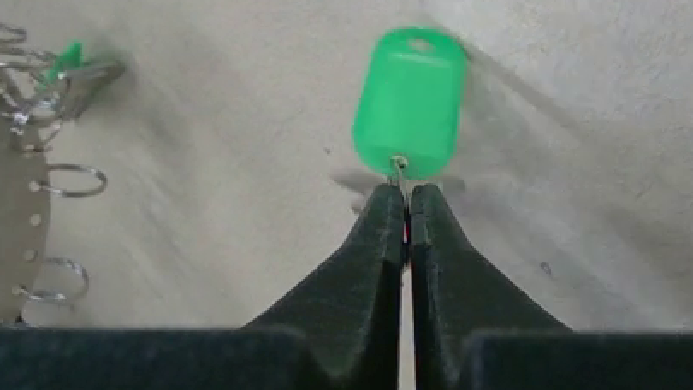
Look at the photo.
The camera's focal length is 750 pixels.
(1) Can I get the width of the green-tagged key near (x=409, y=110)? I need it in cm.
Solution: 2.3 centimetres
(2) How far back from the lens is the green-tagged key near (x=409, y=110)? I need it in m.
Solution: 0.167 metres
